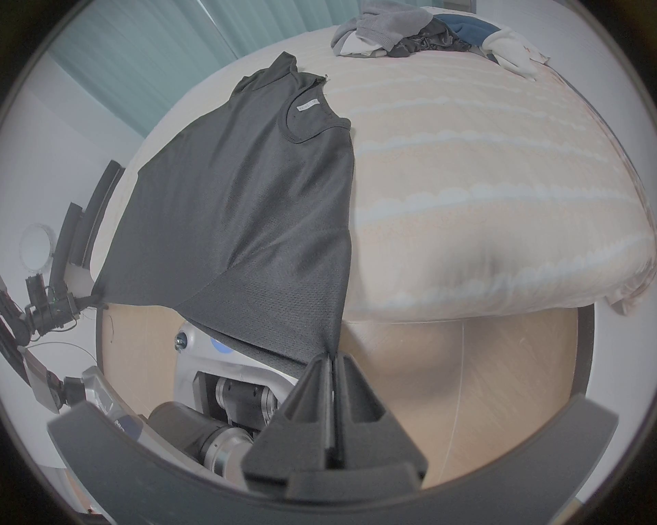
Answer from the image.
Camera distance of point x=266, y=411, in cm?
32.0 centimetres

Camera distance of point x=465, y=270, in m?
0.112 metres

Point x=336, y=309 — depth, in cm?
11.1 centimetres

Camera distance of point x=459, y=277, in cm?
11.4 centimetres

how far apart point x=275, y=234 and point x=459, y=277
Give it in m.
0.154 metres

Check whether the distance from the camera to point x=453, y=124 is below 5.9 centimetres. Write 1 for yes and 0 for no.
0

